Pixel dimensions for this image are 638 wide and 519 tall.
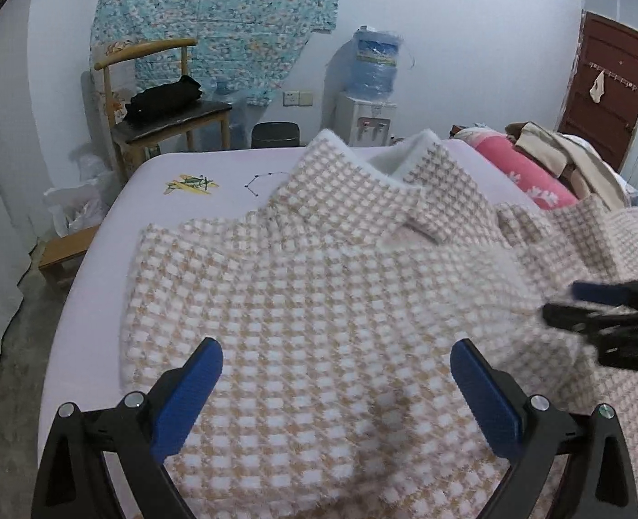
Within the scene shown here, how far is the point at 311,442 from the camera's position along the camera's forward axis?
0.114m

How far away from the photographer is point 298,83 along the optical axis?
52.08 inches

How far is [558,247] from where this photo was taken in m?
0.205

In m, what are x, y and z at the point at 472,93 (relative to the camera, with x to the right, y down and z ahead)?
(0.993, -1.109, 1.412)

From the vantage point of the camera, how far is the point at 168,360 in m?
0.133

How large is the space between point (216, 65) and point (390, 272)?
152.6cm

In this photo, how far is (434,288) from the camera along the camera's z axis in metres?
0.186

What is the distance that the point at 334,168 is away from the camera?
254 mm

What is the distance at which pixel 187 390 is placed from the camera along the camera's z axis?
0.076 metres

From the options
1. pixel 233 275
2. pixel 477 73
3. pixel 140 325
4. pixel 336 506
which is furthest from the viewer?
pixel 477 73

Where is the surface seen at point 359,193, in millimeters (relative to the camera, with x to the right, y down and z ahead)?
(36, -60, 249)

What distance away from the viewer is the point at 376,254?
0.670ft

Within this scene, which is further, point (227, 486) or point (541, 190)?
point (541, 190)

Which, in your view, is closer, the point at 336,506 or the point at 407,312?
the point at 336,506

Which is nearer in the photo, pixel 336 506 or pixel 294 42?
pixel 336 506

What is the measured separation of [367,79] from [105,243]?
1403 millimetres

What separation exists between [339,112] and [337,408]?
5.165 feet

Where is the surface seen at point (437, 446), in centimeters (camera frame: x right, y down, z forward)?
(6.0, 9.6, 11.2)

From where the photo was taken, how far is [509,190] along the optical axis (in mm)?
316

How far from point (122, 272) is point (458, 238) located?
30.0cm

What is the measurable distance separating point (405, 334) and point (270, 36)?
1.556m

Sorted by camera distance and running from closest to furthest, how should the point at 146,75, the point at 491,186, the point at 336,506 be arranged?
the point at 336,506 < the point at 491,186 < the point at 146,75

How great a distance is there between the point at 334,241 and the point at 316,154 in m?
0.096
